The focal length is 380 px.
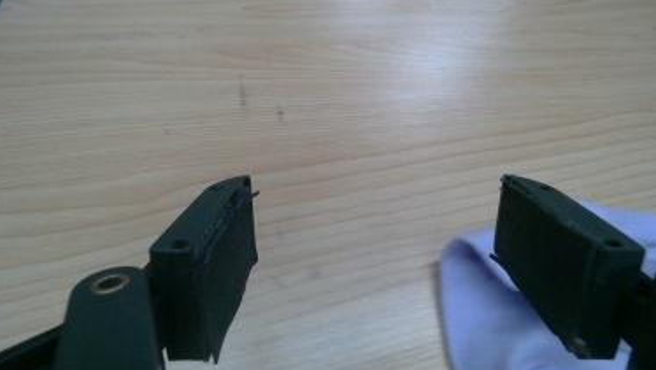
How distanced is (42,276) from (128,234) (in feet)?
0.11

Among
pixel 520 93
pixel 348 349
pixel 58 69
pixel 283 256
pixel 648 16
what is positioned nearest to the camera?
pixel 348 349

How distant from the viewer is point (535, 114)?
0.810 ft

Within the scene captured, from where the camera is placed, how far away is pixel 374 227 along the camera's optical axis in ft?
0.61

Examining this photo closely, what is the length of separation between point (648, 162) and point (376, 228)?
0.608 ft

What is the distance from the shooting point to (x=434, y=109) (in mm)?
240

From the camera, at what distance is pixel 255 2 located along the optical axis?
0.962 feet

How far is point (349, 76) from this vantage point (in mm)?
252

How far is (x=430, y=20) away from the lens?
305 mm

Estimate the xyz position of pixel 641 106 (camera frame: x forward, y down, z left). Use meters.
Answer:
(0.264, -0.057, -0.225)

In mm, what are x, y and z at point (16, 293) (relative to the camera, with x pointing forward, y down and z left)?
(152, 43, 122)

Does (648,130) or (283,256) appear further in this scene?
(648,130)

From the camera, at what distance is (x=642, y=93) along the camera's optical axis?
0.897ft

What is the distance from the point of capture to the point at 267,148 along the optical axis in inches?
8.18

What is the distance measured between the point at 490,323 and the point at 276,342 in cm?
8.5

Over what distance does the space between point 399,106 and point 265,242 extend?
12.3cm

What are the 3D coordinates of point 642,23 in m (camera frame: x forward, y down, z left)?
(0.340, -0.149, -0.291)

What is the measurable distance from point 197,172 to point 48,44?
0.476ft

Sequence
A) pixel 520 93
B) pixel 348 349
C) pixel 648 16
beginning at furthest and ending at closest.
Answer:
pixel 648 16 → pixel 520 93 → pixel 348 349

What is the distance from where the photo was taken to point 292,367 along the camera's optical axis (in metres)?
0.14

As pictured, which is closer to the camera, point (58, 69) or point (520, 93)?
point (58, 69)

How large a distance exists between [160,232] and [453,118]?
17.8 centimetres

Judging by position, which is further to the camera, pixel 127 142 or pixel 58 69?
pixel 58 69
